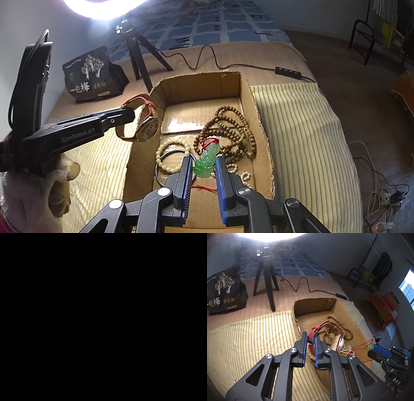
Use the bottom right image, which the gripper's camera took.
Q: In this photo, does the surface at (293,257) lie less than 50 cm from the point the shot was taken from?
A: No.
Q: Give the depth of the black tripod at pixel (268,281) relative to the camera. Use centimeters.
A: 19.5 cm.
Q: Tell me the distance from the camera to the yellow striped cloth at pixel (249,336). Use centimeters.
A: 16.9 cm.
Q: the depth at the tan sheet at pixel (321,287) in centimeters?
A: 41.7 cm.
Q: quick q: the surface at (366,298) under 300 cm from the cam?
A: Yes.
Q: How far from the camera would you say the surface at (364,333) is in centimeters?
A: 30.2 cm.
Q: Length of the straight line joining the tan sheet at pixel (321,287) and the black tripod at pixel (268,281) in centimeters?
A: 29.1 cm.
